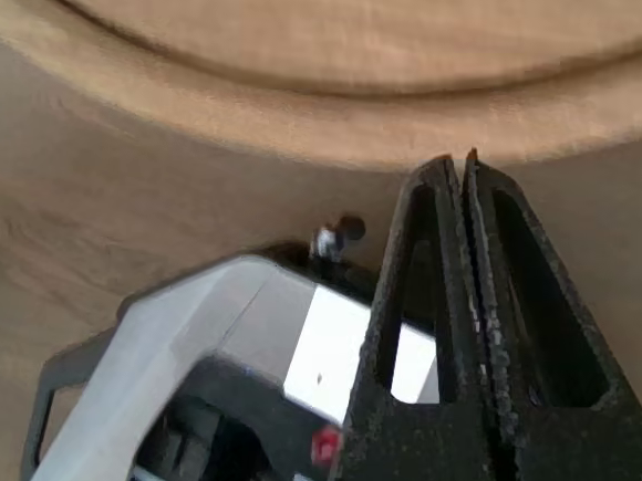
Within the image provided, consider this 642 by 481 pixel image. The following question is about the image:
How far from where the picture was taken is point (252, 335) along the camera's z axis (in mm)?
631

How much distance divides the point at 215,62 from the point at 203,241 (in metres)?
0.731

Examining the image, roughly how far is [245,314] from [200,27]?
468mm

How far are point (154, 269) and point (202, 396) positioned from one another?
12.15 inches

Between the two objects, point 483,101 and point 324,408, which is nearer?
point 483,101

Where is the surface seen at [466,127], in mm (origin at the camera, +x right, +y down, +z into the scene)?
(33, -26, 161)

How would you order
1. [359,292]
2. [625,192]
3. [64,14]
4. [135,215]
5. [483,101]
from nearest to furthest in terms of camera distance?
1. [483,101]
2. [64,14]
3. [359,292]
4. [625,192]
5. [135,215]

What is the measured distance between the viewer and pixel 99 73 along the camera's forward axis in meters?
0.195

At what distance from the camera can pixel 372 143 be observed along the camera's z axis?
0.556 ft

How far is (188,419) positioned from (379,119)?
58.0 cm

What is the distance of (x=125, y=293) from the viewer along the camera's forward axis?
0.962 meters

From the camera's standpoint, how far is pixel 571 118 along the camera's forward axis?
0.150 meters

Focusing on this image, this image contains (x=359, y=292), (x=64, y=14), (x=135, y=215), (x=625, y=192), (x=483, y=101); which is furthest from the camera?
(x=135, y=215)

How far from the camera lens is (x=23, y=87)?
0.973m

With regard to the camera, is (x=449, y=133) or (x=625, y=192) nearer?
(x=449, y=133)

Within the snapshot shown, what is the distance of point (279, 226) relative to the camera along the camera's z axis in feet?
2.807

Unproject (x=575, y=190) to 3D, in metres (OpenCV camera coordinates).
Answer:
(0.284, -0.056, 0.774)

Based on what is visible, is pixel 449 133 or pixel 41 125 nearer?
pixel 449 133

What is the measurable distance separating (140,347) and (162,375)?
3.4 cm

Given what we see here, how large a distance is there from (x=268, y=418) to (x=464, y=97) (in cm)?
51.9

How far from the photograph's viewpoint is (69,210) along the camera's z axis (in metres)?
0.978

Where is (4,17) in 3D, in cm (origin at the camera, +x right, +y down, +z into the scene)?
(-8.7, -6.2, 20.2)

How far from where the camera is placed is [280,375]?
0.625 m
